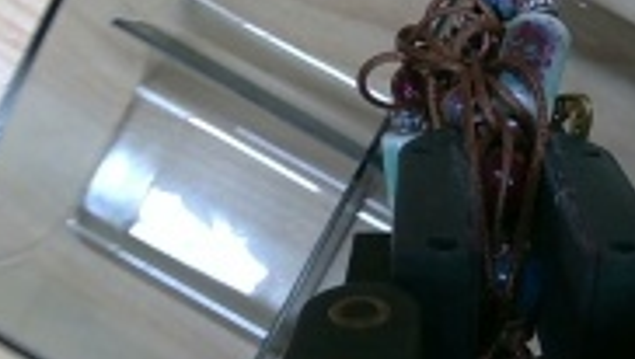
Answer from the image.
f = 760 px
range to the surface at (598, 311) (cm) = 7
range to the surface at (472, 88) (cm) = 11
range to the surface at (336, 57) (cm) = 18
